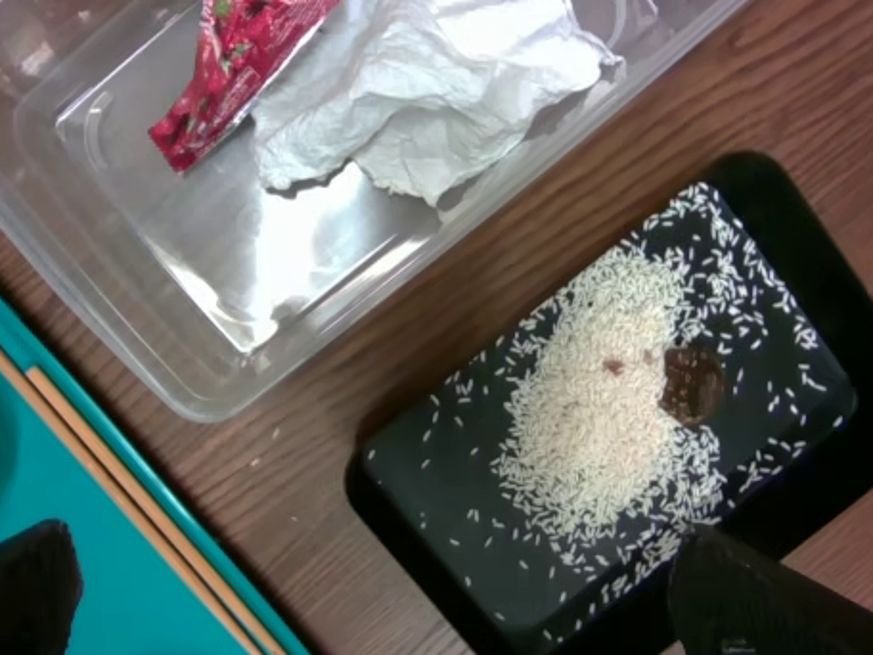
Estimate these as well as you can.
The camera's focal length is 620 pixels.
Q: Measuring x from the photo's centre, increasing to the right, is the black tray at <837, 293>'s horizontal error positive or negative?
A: positive
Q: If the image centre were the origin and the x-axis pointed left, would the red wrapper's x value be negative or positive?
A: positive
